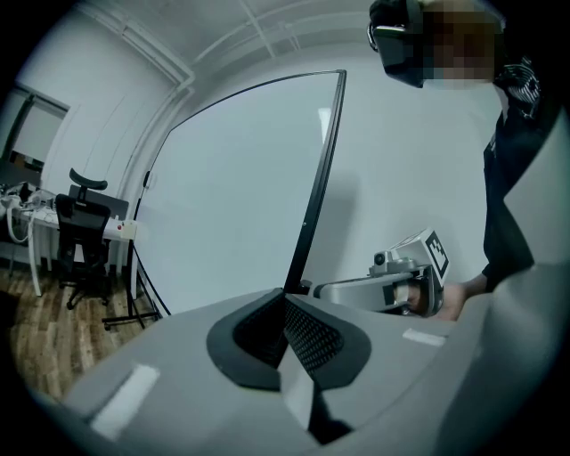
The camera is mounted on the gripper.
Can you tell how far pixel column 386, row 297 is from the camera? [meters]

0.102 m

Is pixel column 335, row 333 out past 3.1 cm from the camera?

yes

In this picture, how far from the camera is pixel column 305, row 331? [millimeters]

76 mm

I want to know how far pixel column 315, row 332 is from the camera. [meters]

0.068 m

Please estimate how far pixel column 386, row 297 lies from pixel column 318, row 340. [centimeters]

8.7 cm

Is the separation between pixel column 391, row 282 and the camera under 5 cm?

no

